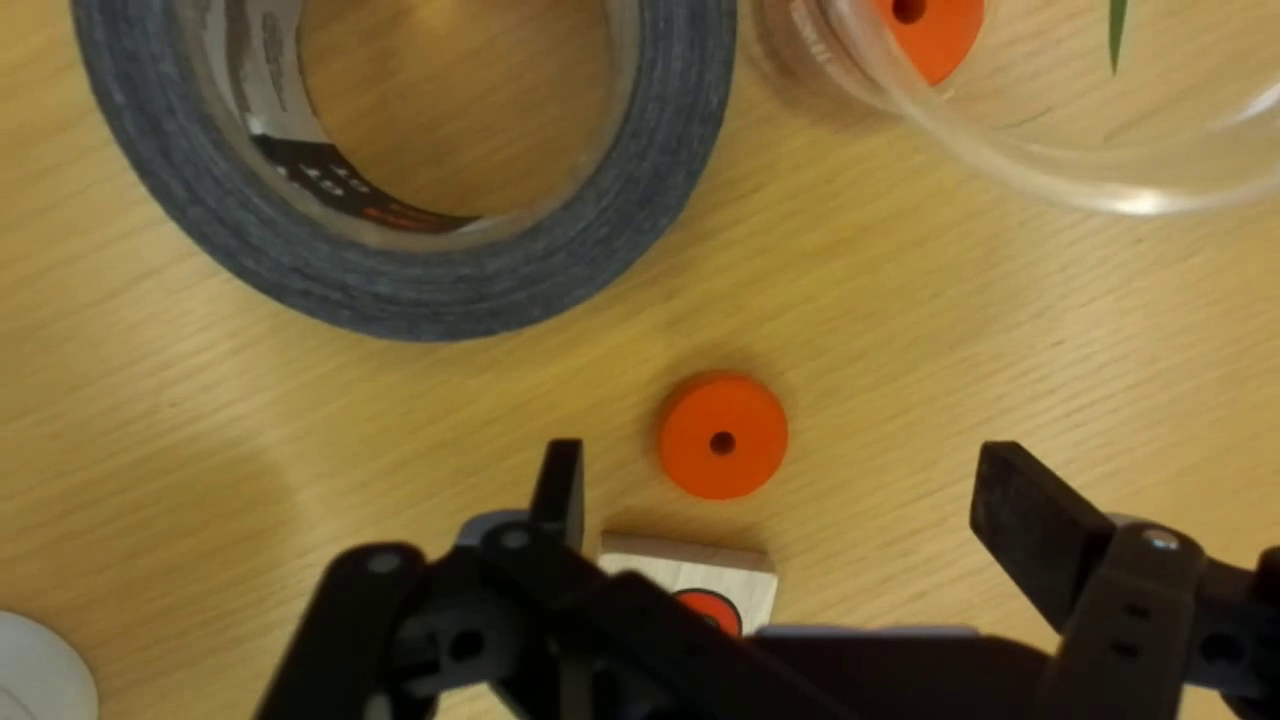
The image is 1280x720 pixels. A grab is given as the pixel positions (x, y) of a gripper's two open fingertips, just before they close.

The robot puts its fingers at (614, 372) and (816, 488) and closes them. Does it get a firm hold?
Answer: Yes

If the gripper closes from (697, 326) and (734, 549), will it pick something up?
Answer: No

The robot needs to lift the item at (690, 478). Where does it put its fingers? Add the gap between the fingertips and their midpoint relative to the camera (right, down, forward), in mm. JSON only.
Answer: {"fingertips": [[625, 473], [814, 388]], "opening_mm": 59, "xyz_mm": [22, 19, 211]}

